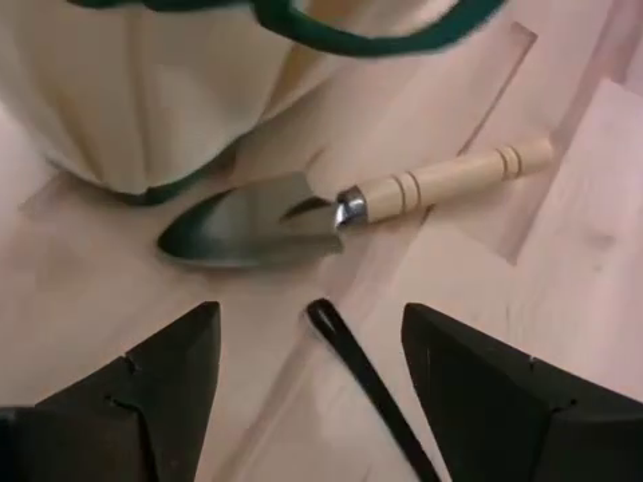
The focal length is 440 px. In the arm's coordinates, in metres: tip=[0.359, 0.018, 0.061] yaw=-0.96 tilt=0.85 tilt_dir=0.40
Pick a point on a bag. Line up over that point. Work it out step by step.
Bag: at (134, 85)
Where the gripper would land: (272, 361)
Gap right in the picture ≈ -0.050 m
Gap up in the picture ≈ 0.054 m
Picture right, in the arm's axes = (cos(yaw), sin(yaw)) = (cos(-0.96), sin(-0.96)) = (0.574, -0.819)
Picture up, in the arm's axes = (-sin(yaw), cos(yaw)) = (0.819, 0.574)
Move = gap right · picture right + gap up · picture up = -0.050 · (0.574, -0.819) + 0.054 · (0.819, 0.574) = (0.016, 0.072) m
New position = tip + move = (0.359, 0.018) + (0.016, 0.072) = (0.375, 0.090) m
Distance to move = √(0.016² + 0.072²) = 0.074 m
Already lined up (within 0.02 m)? 0.074 ≥ 0.02, so no
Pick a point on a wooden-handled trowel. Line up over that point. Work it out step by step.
Wooden-handled trowel: at (263, 225)
Where the gripper would land: (272, 361)
Gap right in the picture ≈ -0.005 m
Gap up in the picture ≈ 0.052 m
Picture right, in the arm's axes = (cos(yaw), sin(yaw)) = (cos(-0.96), sin(-0.96)) = (0.574, -0.819)
Picture up, in the arm's axes = (-sin(yaw), cos(yaw)) = (0.819, 0.574)
Move = gap right · picture right + gap up · picture up = -0.005 · (0.574, -0.819) + 0.052 · (0.819, 0.574) = (0.040, 0.034) m
New position = tip + move = (0.359, 0.018) + (0.040, 0.034) = (0.399, 0.052) m
Distance to move = √(0.040² + 0.034²) = 0.052 m
Already lined up (within 0.02 m)? 0.052 ≥ 0.02, so no
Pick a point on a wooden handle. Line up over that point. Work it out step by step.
Wooden handle: at (397, 194)
Where the gripper would land: (272, 361)
Gap right in the picture ≈ 0.050 m
Gap up in the picture ≈ 0.068 m
Picture right, in the arm's axes = (cos(yaw), sin(yaw)) = (cos(-0.96), sin(-0.96)) = (0.574, -0.819)
Picture up, in the arm's axes = (-sin(yaw), cos(yaw)) = (0.819, 0.574)
Move = gap right · picture right + gap up · picture up = 0.050 · (0.574, -0.819) + 0.068 · (0.819, 0.574) = (0.084, -0.002) m
New position = tip + move = (0.359, 0.018) + (0.084, -0.002) = (0.443, 0.016) m
Distance to move = √(0.084² + (-0.002)²) = 0.084 m
Already lined up (within 0.02 m)? 0.084 ≥ 0.02, so no
